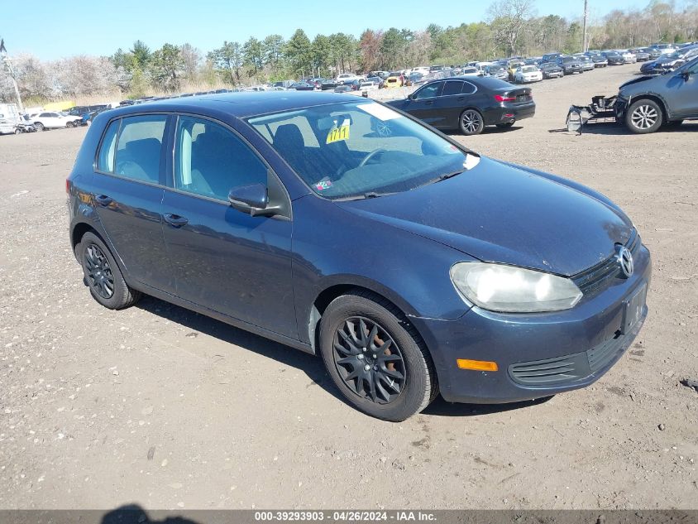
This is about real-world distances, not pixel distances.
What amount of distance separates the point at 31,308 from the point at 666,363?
541 centimetres

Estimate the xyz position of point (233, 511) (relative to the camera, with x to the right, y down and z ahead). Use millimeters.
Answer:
(-554, 1195, 2784)

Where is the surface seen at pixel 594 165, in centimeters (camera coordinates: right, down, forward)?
(398, -156, 940)

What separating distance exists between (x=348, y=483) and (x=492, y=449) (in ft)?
2.53

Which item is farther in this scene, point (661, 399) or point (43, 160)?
point (43, 160)

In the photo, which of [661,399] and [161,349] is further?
[161,349]

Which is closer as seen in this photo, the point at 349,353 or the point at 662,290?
the point at 349,353

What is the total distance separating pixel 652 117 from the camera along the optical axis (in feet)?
39.5

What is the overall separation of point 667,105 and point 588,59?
48.3 m

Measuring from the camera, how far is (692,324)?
13.2ft

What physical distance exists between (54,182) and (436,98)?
32.2 feet

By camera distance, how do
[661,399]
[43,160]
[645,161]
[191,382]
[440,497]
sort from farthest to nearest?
[43,160] > [645,161] > [191,382] > [661,399] > [440,497]

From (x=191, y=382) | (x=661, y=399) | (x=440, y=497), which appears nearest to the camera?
(x=440, y=497)

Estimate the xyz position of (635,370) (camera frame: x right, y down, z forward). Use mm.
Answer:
(1756, 664, 3552)

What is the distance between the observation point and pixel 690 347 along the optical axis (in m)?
3.74

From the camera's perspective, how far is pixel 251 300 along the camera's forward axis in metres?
3.69

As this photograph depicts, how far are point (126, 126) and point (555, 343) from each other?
375 centimetres

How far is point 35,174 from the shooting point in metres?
16.2

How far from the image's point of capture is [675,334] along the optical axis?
3936mm

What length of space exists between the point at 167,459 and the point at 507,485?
181cm

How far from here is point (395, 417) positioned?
3211mm

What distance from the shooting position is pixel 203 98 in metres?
4.41

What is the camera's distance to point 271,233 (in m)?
3.42
